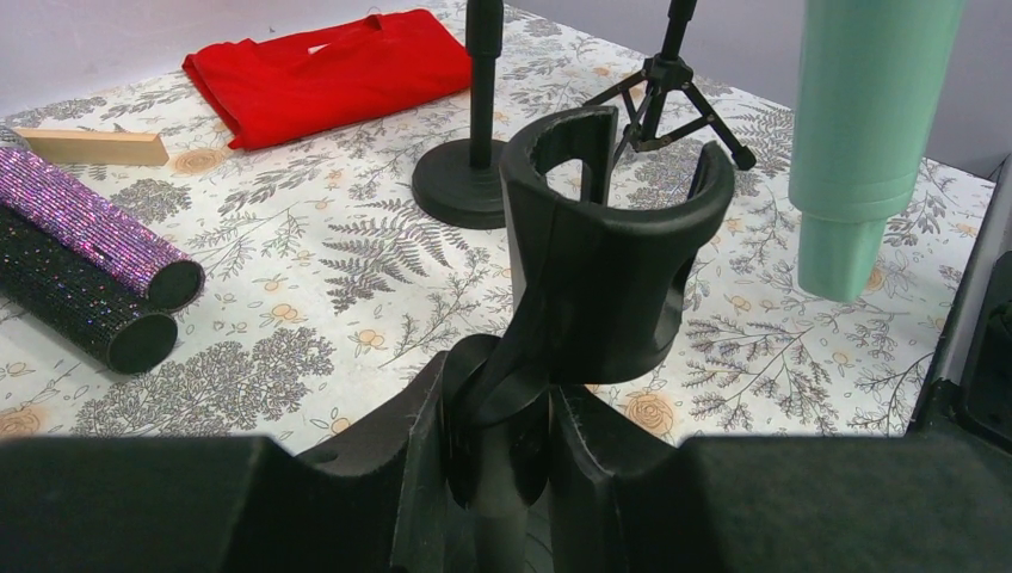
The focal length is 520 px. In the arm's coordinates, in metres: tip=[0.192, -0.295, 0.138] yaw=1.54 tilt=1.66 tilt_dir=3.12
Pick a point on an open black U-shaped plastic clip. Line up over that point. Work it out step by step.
Open black U-shaped plastic clip: at (609, 257)
Where the gripper would land: (500, 356)
Error right in the image: about 0.015 m
Error up in the image: about -0.028 m (measured parallel to the ground, though from here the point appears above the landing spot)
Image right, in the arm's axes = (cos(yaw), sin(yaw)) = (cos(1.54), sin(1.54)) = (0.031, 1.000)
Image up, in the arm's axes = (-sin(yaw), cos(yaw)) = (-1.000, 0.031)
Move = error right * image right + error up * image up = 0.015 * (0.031, 1.000) + (-0.028) * (-1.000, 0.031) = (0.028, 0.014) m
New position = tip + move = (0.192, -0.295) + (0.028, 0.014) = (0.220, -0.281) m
Distance to move = sqrt(0.028^2 + 0.014^2) = 0.031 m
Lined up already (within 0.02 m)? 0.031 >= 0.02, so no
